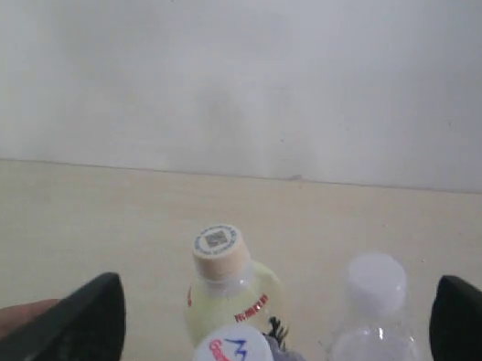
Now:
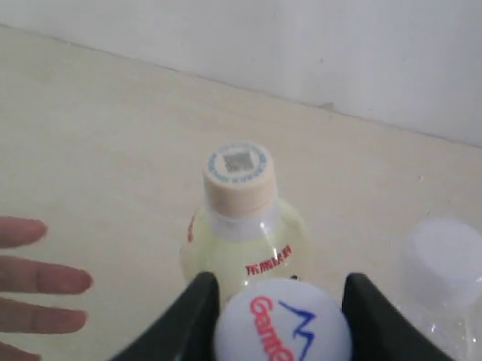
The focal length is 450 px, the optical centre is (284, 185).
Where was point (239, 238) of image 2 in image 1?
[226, 294]
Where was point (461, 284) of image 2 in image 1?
[384, 295]
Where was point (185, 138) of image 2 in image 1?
[175, 228]
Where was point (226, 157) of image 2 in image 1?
[207, 237]
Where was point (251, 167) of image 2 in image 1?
[225, 241]
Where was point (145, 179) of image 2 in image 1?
[146, 271]
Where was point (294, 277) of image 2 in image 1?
[274, 318]
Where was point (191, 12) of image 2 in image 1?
[165, 120]
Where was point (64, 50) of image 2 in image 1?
[57, 171]
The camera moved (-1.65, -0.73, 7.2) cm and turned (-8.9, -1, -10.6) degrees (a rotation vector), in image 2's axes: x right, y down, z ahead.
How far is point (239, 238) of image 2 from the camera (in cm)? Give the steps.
In image 1: (226, 294)
Lens distortion: small
Without the rotation = (226, 294) rotated by (8.9, 1, 10.6) degrees = (223, 211)
Shift in y = 211 - 238 = -27 px
Pixels from centre = 211 - 185 = 26 px
Depth = (focal length · move down - pixels from centre · move ahead) / shift = (450 · (-0.73) - 26 · 7.2) / (-27) = (-328.5 - 187.2) / (-27) = -515.7 / (-27) = 19.1 cm
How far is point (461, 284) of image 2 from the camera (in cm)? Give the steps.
In image 1: (384, 295)
Lens distortion: small
Without the rotation = (384, 295) rotated by (8.9, 1, 10.6) degrees = (374, 240)
Shift in x = 374 - 461 = -87 px
Pixels from centre = 374 - 284 = 90 px
Depth = (focal length · move right - pixels from centre · move ahead) / shift = (450 · (-1.65) - 90 · 7.2) / (-87) = (-742.5 - 648) / (-87) = -1390.5 / (-87) = 16.0 cm
